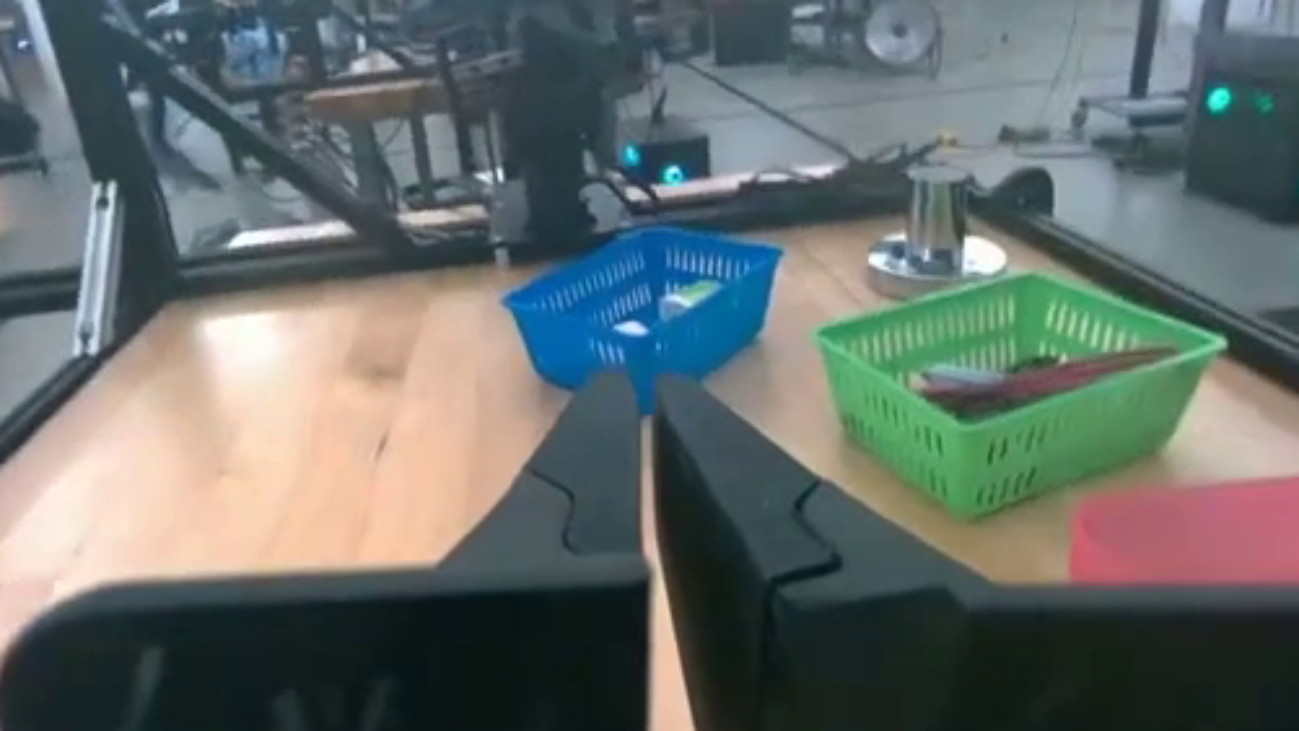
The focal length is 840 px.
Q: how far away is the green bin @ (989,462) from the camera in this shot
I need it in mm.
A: ~351 mm
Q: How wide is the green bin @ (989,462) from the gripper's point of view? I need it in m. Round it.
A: ~0.17 m
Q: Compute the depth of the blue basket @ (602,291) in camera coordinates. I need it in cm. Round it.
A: ~57 cm
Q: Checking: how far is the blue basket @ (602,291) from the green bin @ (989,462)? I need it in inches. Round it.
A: ~11 in
